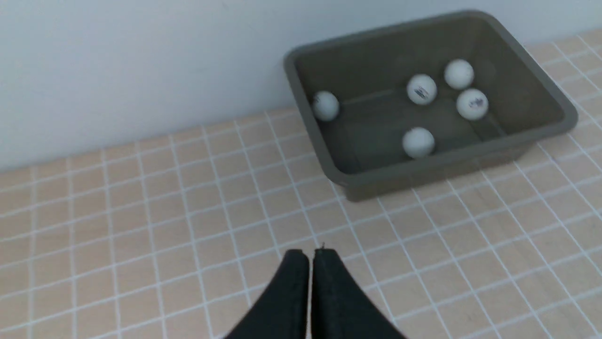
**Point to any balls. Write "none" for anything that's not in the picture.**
[418, 141]

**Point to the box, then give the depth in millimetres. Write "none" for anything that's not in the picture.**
[554, 106], 505 millimetres

